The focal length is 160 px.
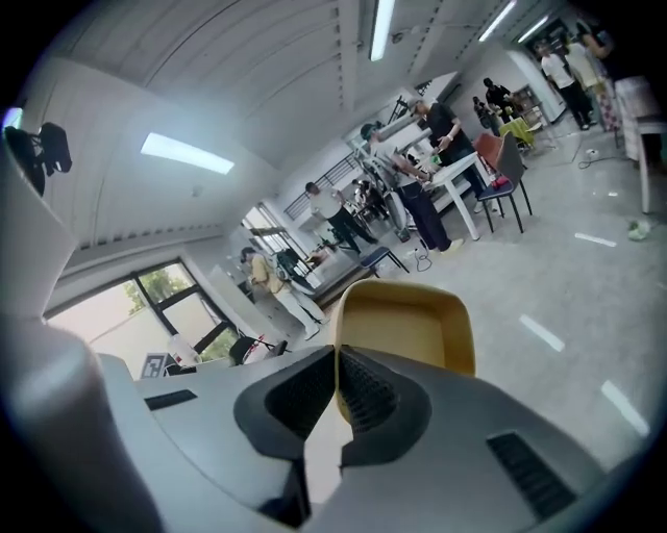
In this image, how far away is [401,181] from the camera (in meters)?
1.349

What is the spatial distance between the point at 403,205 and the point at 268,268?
183.1 centimetres

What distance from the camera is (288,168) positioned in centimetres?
276.9

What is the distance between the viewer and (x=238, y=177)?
199.7 cm

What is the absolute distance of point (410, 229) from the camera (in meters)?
2.690

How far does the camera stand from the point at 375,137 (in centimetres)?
132.9

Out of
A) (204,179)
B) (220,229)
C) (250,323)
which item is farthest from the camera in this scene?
(220,229)

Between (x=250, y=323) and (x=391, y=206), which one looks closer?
(x=391, y=206)

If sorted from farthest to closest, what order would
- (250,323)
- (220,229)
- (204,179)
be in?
1. (220,229)
2. (250,323)
3. (204,179)

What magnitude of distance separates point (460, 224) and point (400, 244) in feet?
3.523

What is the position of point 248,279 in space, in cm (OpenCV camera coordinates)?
(-142.2, 18.7, 228.3)

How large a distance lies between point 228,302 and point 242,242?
5.555 feet

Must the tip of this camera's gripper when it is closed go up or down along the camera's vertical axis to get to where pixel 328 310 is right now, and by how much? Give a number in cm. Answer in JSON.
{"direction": "down", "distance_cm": 63.8}

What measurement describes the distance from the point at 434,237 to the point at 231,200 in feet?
10.265

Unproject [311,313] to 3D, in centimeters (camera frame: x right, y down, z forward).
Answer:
(-41.7, 68.8, 227.7)

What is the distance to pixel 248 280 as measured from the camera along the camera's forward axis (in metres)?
2.276

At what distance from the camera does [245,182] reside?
2225 millimetres

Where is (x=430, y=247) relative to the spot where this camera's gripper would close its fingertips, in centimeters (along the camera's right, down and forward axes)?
(104.9, -28.6, 154.1)

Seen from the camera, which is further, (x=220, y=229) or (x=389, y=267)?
(x=220, y=229)

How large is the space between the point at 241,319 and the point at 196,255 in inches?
49.88

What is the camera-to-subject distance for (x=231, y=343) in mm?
2063

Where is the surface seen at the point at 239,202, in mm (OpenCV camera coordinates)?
(-1879, -1228, 2566)

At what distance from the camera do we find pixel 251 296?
2146 millimetres

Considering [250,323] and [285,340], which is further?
[250,323]

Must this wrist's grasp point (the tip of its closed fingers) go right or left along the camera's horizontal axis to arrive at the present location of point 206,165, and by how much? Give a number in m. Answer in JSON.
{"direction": "left", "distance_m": 1.386}

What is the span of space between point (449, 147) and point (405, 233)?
1.518 m

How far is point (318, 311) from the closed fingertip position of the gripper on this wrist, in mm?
2315
